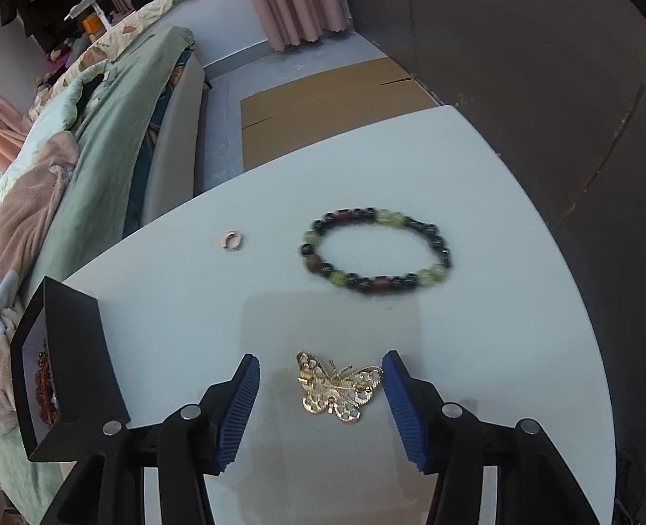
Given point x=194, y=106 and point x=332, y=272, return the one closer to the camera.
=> point x=332, y=272
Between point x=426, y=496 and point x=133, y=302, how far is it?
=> approx. 22.6 cm
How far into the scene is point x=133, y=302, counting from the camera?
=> approx. 17.6 cm
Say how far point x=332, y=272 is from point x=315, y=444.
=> approx. 8.7 cm
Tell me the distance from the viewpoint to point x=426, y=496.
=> approx. 9.1 cm
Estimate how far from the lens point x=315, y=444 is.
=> approx. 11.5 cm
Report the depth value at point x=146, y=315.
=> approx. 16.9 cm
